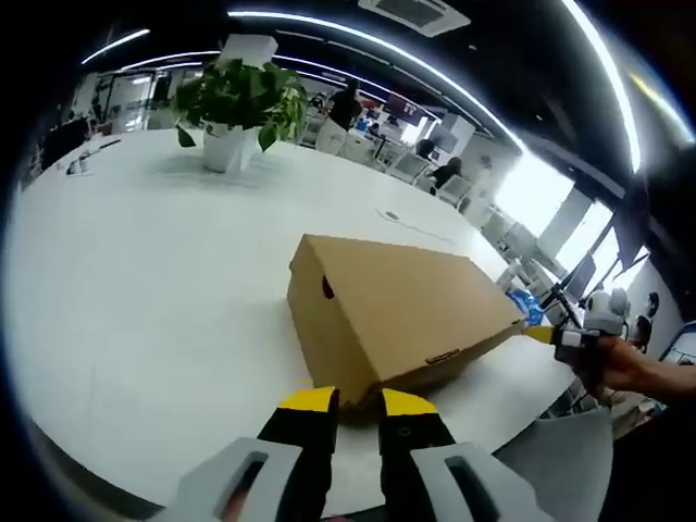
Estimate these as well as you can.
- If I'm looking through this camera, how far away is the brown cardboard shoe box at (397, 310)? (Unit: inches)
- Approximately 7 inches.
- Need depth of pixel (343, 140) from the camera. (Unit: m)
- Approximately 2.41 metres.
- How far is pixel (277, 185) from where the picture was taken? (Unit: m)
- Approximately 0.50 metres.
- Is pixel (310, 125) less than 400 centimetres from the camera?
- Yes.
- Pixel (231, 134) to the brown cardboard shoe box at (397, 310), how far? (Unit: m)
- Approximately 0.51 metres.
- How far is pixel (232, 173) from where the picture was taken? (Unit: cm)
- Approximately 46 centimetres.
